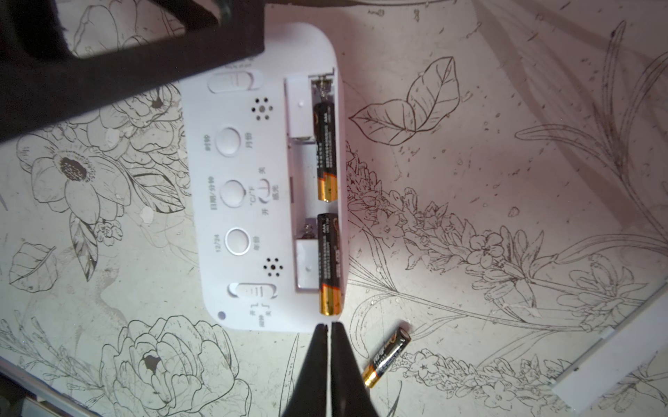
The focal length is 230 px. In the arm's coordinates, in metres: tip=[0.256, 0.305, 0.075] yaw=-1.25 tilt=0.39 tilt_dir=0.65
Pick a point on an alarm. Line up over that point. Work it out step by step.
Alarm: at (252, 172)
Going straight down, the gripper lands at: (334, 312)
Offset right in the image ≈ -0.039 m
Offset up in the image ≈ 0.063 m
Image right, in the arm's axes = (cos(yaw), sin(yaw)) = (cos(-1.25), sin(-1.25)) = (0.315, -0.949)
Image up, in the arm's axes = (-sin(yaw), cos(yaw)) = (0.949, 0.315)
Move = offset right × image right + offset up × image up = -0.039 × (0.315, -0.949) + 0.063 × (0.949, 0.315) = (0.048, 0.057) m
Goal = tip + move = (0.256, 0.305) + (0.048, 0.057) = (0.304, 0.362) m
Length of the move = √(0.048² + 0.057²) = 0.075 m
Already lined up (within 0.02 m)? 0.075 ≥ 0.02, so no
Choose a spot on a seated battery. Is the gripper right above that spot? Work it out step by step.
Seated battery: at (329, 266)
Going straight down, the gripper lands at: (334, 312)
Offset right in the image ≈ -0.003 m
Offset up in the image ≈ 0.021 m
Image right, in the arm's axes = (cos(yaw), sin(yaw)) = (cos(-1.25), sin(-1.25)) = (0.315, -0.949)
Image up, in the arm's axes = (-sin(yaw), cos(yaw)) = (0.949, 0.315)
Move = offset right × image right + offset up × image up = -0.003 × (0.315, -0.949) + 0.021 × (0.949, 0.315) = (0.019, 0.009) m
Goal = tip + move = (0.256, 0.305) + (0.019, 0.009) = (0.275, 0.314) m
Length of the move = √(0.019² + 0.009²) = 0.021 m
Lined up (within 0.02 m)? 0.021 ≥ 0.02, so no
